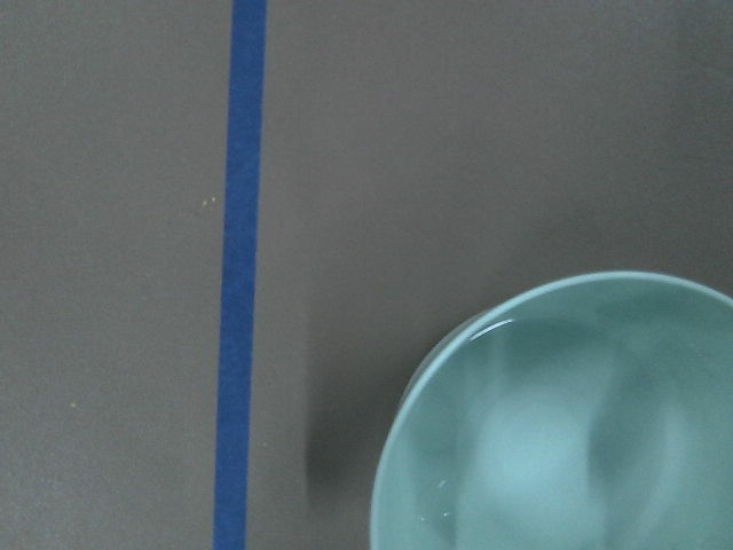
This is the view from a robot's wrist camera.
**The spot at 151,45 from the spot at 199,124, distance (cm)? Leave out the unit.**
2.7

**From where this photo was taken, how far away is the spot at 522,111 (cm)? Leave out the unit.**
16.9

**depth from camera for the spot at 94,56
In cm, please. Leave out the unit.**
15.6

